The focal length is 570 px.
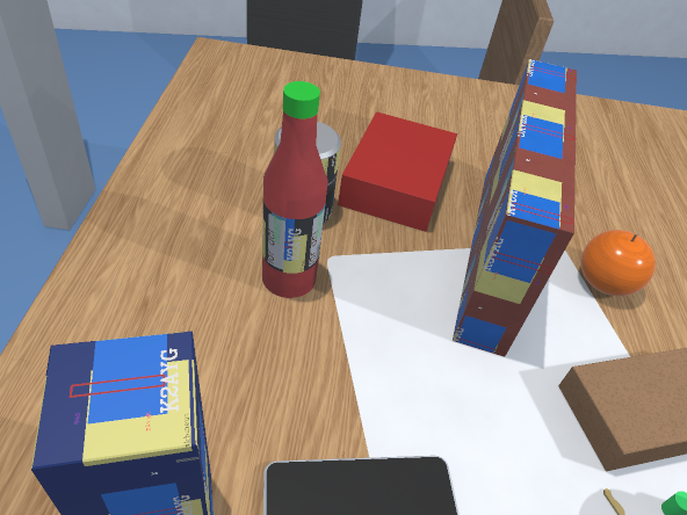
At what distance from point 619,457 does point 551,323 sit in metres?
0.167

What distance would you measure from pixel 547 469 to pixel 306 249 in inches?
11.70

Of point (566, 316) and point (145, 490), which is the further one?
point (566, 316)

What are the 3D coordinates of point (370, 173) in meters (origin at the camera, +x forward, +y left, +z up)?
(0.695, -0.033, 0.102)

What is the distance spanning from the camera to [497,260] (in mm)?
504

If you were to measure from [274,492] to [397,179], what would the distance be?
1.263ft

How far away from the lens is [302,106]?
0.460 metres

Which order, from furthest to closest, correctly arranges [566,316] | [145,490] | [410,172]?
[410,172] > [566,316] > [145,490]

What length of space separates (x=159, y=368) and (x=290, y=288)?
298 mm

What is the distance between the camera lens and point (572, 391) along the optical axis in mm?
551

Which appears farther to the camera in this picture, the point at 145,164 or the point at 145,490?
the point at 145,164

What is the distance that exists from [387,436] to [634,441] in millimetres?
213

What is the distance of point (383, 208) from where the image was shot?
0.703m

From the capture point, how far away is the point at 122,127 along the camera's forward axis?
2041 mm

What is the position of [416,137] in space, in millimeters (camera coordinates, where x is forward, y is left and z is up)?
(758, -96, 160)

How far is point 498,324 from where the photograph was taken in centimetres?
55.9

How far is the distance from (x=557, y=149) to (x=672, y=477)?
1.037 ft

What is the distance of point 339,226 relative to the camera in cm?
69.7

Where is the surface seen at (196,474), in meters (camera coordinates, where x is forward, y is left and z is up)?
(0.306, 0.078, -0.116)

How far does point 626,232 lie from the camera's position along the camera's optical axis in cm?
64.3

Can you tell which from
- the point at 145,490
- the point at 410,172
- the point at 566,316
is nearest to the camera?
the point at 145,490

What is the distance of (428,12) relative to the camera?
2627mm
